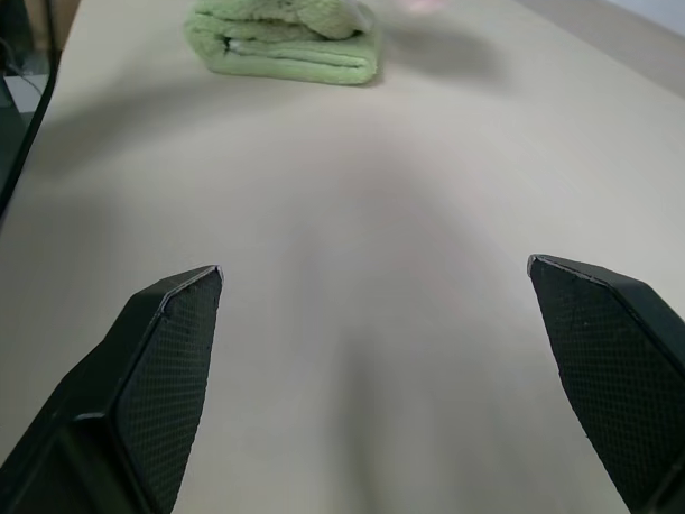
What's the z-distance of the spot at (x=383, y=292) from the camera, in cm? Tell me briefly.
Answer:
The camera is separated from the spot at (x=383, y=292) by 20.3 cm.
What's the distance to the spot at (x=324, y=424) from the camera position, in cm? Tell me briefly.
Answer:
Along the camera's viewing axis, the spot at (x=324, y=424) is 15.7 cm out.
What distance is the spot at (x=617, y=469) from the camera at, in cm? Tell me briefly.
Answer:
From where the picture was taken, the spot at (x=617, y=469) is about 7.3 cm away.
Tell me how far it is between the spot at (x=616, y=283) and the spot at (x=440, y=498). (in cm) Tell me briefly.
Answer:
distance from the spot at (x=616, y=283) to the spot at (x=440, y=498) is roughly 9.8 cm
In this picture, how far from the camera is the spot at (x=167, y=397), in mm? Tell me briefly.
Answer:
The z-distance from the camera to the spot at (x=167, y=397) is 69 mm.
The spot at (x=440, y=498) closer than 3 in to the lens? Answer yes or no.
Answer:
No.
